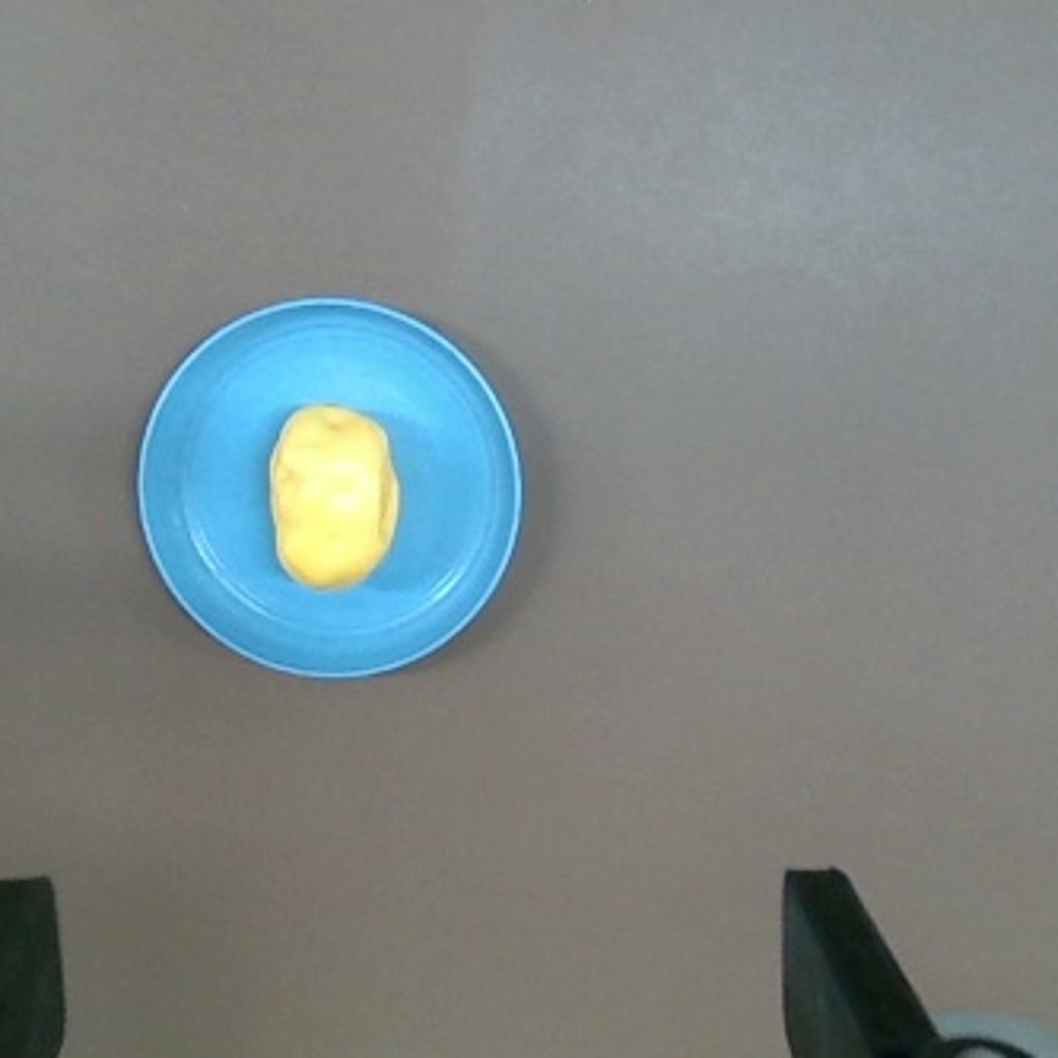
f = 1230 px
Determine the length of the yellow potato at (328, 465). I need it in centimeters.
That's around 9.0 cm.

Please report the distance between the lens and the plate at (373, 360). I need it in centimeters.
About 63.9 cm.

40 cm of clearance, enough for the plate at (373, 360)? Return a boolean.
true

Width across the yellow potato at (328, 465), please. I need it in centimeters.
Probably around 6.2 cm.

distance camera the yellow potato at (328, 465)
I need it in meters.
Somewhere near 0.602 m.

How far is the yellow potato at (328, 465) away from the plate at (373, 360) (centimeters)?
Somewhere around 6.7 cm.

